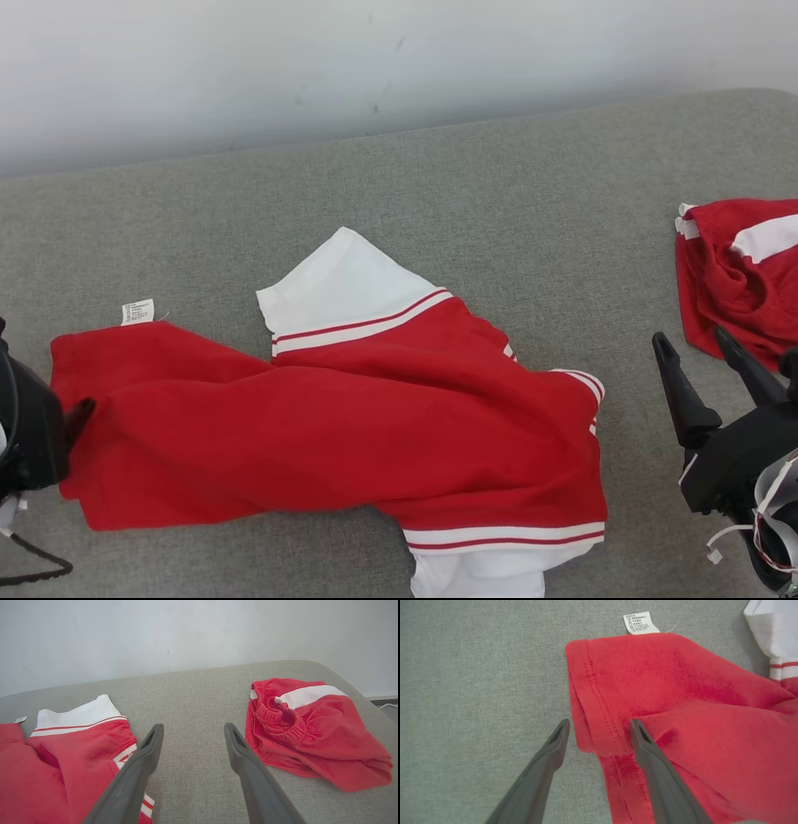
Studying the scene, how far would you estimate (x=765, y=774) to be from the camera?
0.093m

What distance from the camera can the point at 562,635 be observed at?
0.125 metres

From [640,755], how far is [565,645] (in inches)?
3.97

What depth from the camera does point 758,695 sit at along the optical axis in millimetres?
112

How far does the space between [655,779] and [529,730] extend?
9.2 centimetres

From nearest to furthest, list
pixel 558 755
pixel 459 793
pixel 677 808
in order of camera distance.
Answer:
pixel 677 808 → pixel 558 755 → pixel 459 793

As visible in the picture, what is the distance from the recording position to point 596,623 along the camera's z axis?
0.423ft

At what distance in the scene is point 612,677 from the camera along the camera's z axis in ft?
0.393

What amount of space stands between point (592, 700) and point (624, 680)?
31 mm

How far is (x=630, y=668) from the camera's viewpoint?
0.398 feet

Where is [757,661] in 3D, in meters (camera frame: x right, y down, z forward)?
(0.151, -0.044, 0.136)

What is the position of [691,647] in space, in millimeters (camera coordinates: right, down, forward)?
(75, -48, 120)

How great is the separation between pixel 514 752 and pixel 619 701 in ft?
0.288

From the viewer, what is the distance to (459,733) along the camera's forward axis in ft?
0.367

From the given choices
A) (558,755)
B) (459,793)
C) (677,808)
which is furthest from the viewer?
(459,793)

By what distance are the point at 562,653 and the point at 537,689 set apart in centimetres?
3.5

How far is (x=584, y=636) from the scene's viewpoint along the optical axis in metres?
0.126

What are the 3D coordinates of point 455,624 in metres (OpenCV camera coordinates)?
(-0.122, -0.071, 0.123)

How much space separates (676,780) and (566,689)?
0.302 ft

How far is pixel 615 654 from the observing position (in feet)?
0.395

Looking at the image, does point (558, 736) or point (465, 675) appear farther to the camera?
point (465, 675)

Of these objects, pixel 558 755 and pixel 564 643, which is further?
pixel 564 643
